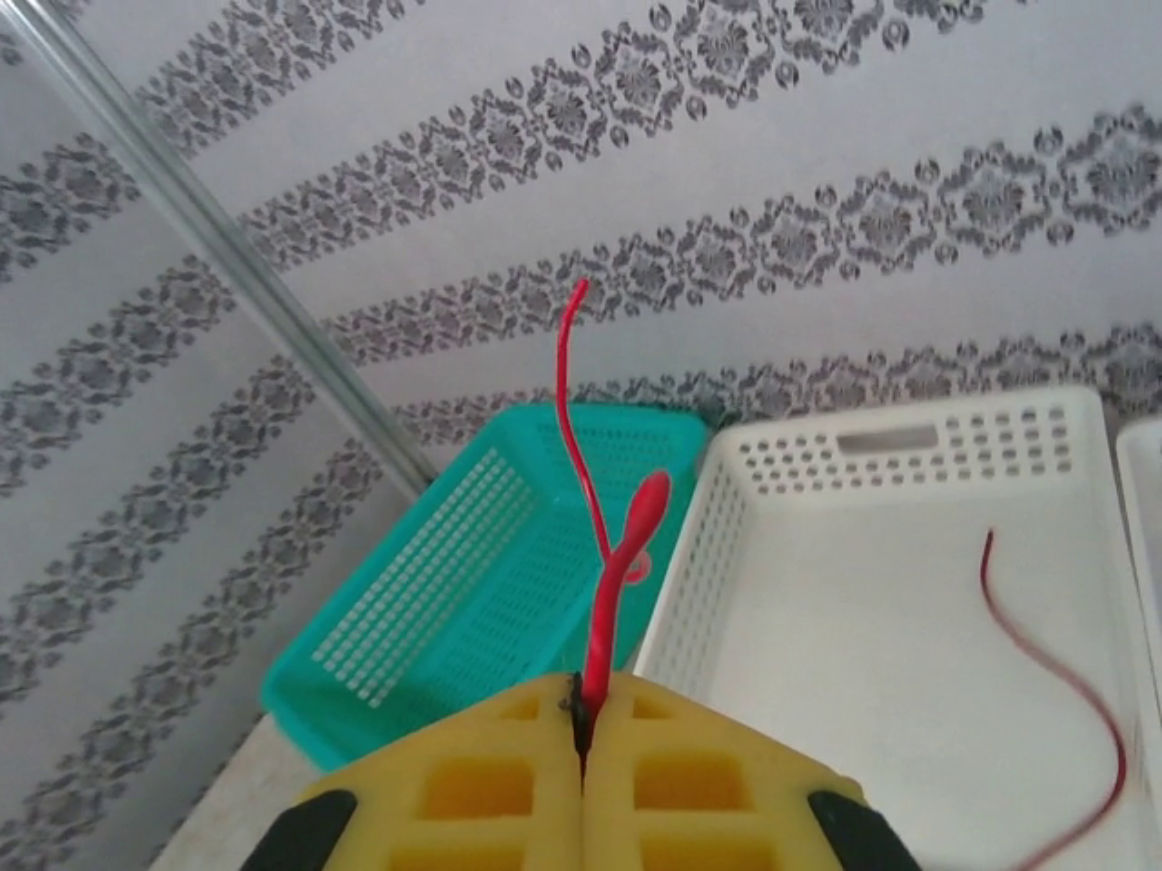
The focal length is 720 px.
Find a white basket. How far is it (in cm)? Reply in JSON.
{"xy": [821, 616], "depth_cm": 49.5}
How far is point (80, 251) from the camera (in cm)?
66.4
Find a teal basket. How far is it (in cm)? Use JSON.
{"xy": [469, 603], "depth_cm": 68.0}
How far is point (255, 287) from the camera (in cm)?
77.7
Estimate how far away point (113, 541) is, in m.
0.680
